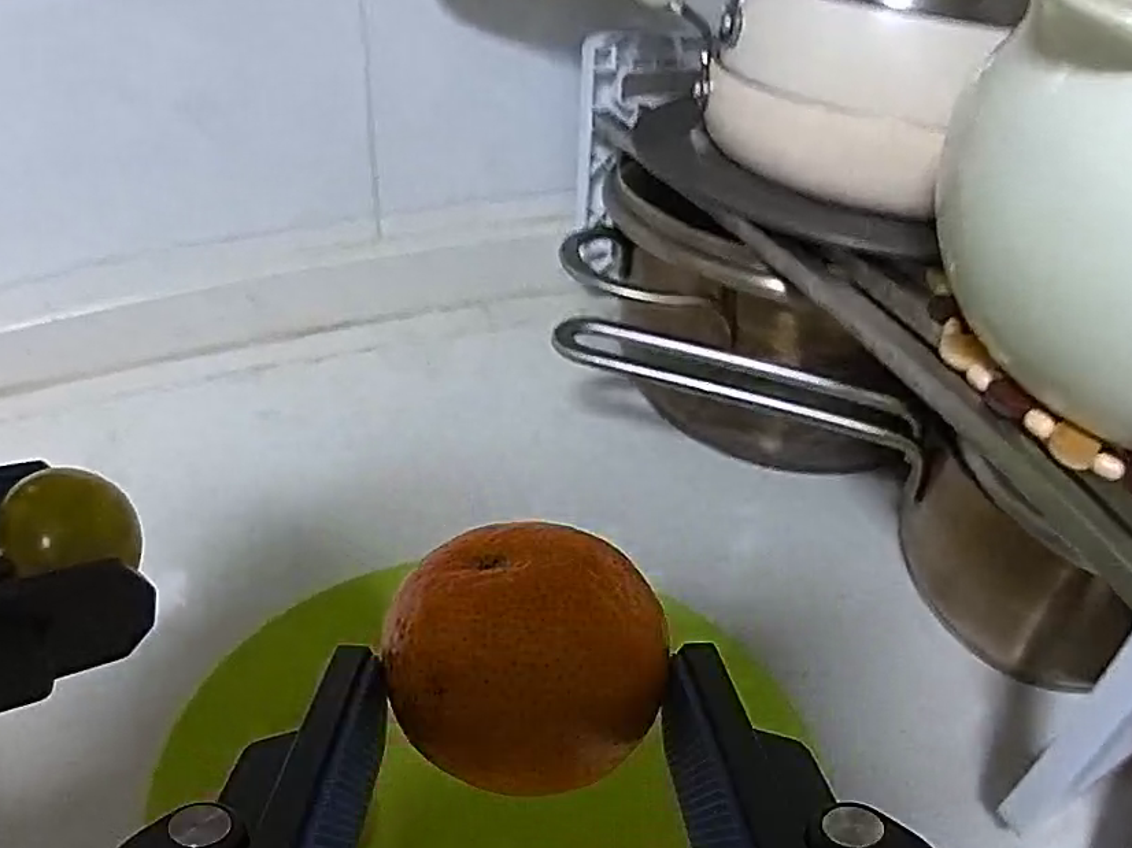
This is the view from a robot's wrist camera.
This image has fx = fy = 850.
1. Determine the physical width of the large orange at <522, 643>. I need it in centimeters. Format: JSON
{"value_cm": 3.9}
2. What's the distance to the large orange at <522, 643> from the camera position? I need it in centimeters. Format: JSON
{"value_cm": 10.5}
